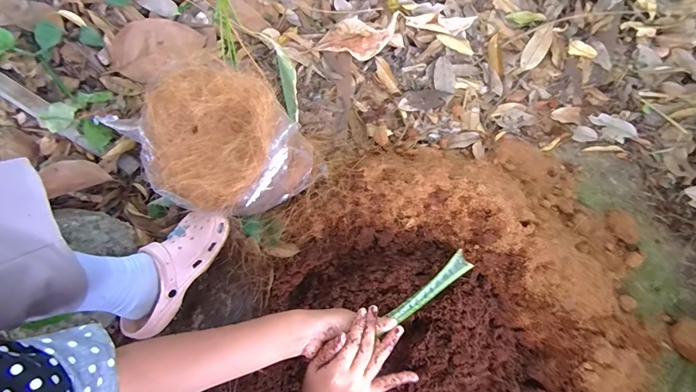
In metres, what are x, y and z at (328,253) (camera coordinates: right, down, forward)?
(-0.036, 0.108, 0.674)

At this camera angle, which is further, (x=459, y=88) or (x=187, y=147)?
(x=459, y=88)

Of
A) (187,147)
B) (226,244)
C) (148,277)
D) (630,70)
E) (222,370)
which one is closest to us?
(222,370)

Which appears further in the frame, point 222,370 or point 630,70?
point 630,70

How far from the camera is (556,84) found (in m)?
0.799

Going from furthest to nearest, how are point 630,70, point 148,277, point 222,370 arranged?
point 630,70 → point 148,277 → point 222,370

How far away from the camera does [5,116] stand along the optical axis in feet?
2.472

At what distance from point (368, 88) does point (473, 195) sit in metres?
0.346

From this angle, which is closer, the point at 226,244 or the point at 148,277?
the point at 148,277

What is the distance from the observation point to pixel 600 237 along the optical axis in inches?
27.13

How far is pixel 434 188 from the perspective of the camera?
25.25 inches

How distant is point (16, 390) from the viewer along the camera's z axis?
25.4 cm

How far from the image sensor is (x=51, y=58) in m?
0.782

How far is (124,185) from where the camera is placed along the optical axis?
743mm

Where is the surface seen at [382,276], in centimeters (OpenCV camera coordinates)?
(5.8, 13.7, 61.7)

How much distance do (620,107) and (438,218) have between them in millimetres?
491

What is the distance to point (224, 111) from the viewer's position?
0.557 meters

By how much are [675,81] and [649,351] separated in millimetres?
557

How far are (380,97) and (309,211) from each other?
0.313m

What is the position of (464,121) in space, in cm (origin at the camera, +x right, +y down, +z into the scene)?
(25.4, -16.2, 78.5)

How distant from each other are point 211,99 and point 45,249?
0.942 ft

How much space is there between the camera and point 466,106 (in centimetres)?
78.5

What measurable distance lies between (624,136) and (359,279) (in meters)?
0.632
